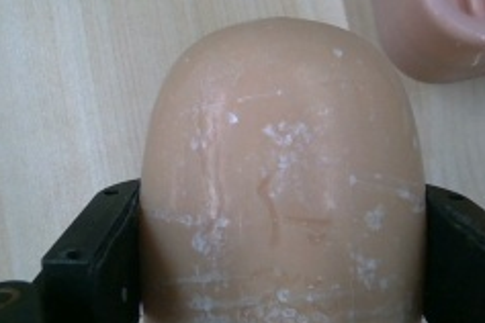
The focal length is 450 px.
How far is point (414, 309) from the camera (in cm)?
8.1
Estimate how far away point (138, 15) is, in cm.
16.1
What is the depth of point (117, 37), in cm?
16.0
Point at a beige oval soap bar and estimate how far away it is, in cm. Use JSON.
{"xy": [283, 225], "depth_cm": 7.2}
